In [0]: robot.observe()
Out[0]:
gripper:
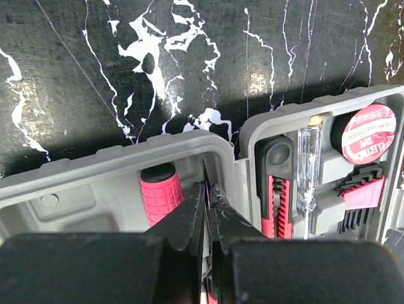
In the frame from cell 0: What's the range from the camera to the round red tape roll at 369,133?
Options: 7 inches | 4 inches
7 inches
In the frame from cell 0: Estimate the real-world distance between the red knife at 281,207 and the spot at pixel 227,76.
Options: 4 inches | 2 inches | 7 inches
4 inches
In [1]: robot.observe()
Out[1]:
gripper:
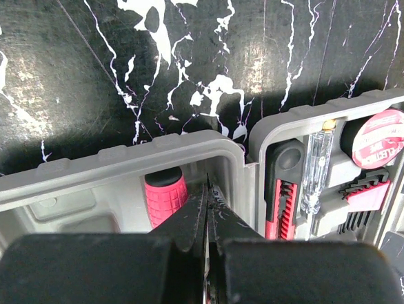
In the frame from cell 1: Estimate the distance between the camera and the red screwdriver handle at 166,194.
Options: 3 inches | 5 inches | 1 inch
5 inches
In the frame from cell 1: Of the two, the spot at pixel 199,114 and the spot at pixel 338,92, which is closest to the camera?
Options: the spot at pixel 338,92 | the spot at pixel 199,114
the spot at pixel 199,114
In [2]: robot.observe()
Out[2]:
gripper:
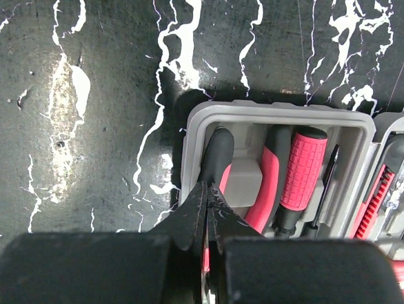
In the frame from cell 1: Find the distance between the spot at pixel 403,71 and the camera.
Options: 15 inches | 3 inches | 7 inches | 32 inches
7 inches
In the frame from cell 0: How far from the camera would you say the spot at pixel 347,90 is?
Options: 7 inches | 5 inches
7 inches
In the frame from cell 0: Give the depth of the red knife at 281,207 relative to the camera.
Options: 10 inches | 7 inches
7 inches
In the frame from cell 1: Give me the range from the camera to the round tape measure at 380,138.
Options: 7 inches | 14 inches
7 inches
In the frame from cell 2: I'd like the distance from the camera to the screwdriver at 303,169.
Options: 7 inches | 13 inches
7 inches
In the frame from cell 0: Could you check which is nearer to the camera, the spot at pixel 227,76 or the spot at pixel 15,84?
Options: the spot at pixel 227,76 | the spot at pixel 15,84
the spot at pixel 15,84
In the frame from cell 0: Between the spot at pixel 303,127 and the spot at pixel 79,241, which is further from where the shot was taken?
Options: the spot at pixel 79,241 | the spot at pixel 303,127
the spot at pixel 303,127
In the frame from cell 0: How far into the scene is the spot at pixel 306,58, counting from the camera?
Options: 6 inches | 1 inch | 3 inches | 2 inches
6 inches
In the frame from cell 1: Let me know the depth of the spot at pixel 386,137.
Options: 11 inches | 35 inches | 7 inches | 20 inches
7 inches
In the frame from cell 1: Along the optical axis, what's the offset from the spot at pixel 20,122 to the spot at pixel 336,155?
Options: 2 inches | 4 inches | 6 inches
2 inches
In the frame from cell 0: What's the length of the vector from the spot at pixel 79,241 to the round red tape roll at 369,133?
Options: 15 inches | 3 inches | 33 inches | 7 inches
7 inches
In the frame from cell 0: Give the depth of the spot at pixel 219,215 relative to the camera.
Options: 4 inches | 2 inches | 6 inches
4 inches
